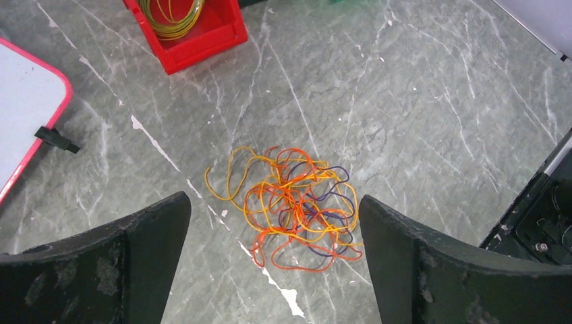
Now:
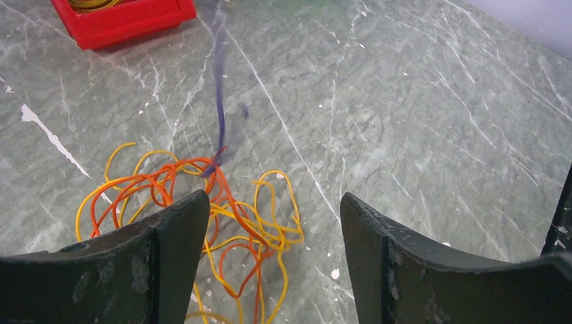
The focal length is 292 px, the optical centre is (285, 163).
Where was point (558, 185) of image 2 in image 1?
[514, 193]
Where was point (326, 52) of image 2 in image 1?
[350, 66]
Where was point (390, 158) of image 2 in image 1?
[387, 165]
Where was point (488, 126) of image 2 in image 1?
[473, 140]
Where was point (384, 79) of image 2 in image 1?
[395, 94]
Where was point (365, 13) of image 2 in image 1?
[391, 22]
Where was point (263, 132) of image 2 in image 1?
[295, 141]
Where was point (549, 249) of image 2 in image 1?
[489, 240]
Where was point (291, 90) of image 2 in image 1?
[318, 105]
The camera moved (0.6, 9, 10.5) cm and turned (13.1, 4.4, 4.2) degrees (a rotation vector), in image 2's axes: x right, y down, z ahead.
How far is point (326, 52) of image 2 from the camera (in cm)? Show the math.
Same point in image 1: (350, 66)
Lens distortion: small
With the camera's turn undone = (350, 66) rotated by (-13.1, -4.4, -4.2) degrees = (320, 133)
Parallax in y = 133 - 52 = 81 px
Pixels from centre = 133 - 163 = -30 px
Depth = (focal length * move down - pixels from centre * move ahead) / parallax = (292 * 9 - (-30) * 10.5) / 81 = (2628 - (-315)) / 81 = 2943 / 81 = 36.3 cm
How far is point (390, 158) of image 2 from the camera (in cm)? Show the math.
Same point in image 1: (387, 165)
Lens distortion: small
With the camera's turn undone = (387, 165) rotated by (-13.1, -4.4, -4.2) degrees = (367, 225)
Parallax in y = 225 - 158 = 67 px
Pixels from centre = 225 - 163 = 62 px
Depth = (focal length * move down - pixels from centre * move ahead) / parallax = (292 * 9 - 62 * 10.5) / 67 = (2628 - 651) / 67 = 1977 / 67 = 29.5 cm
